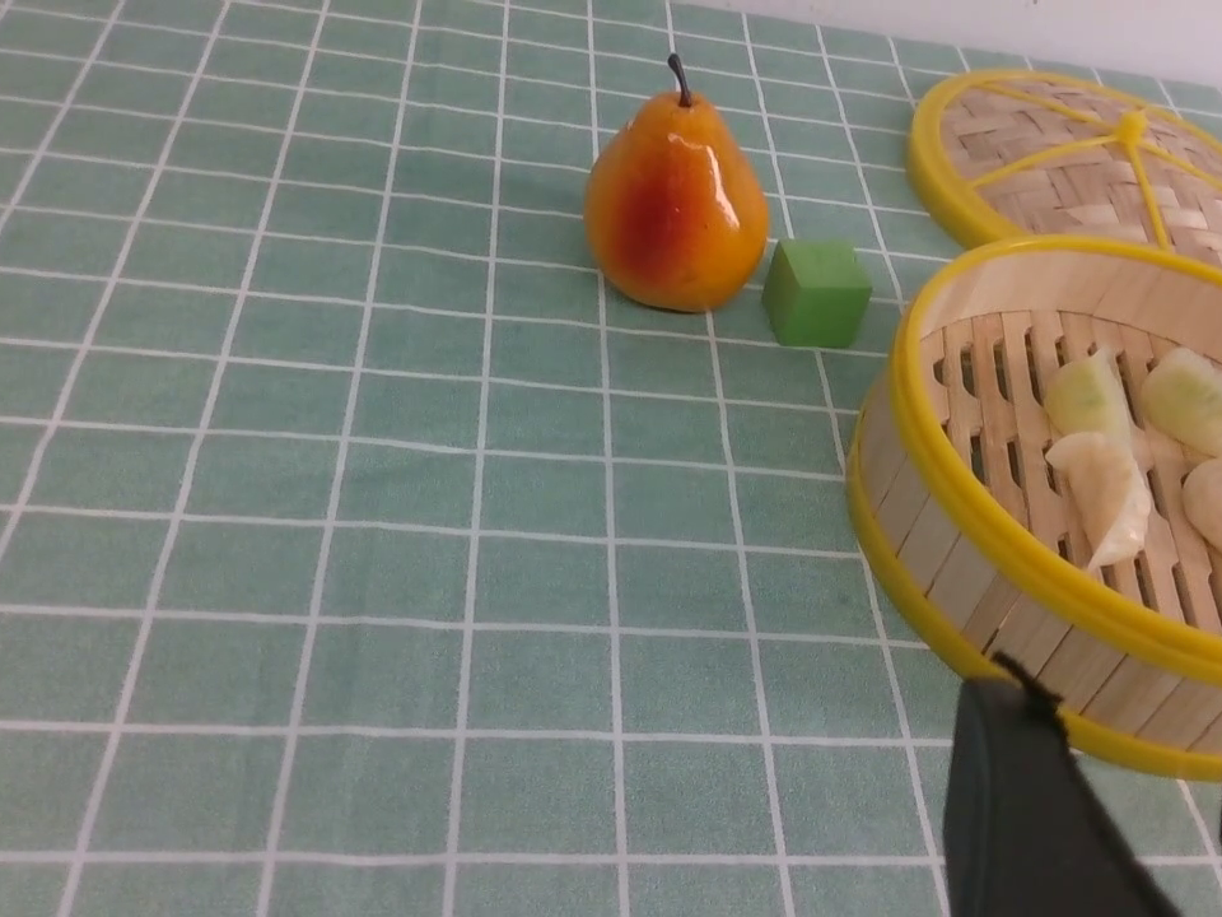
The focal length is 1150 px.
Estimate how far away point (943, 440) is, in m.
0.384
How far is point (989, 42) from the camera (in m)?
0.763
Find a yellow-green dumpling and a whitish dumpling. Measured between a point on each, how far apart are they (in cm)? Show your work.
Yellow-green dumpling: pixel (1085, 399), depth ≈ 44.8 cm
Whitish dumpling: pixel (1096, 462), depth ≈ 42.4 cm
Offset across the image ≈ 2.5 cm
Depth offset = 44.8 - 42.4 = 2.4 cm
Total distance = sqrt(offset across the image^2 + depth offset^2) = sqrt(2.5^2 + 2.4^2) = 3.5 cm
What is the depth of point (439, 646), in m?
0.370
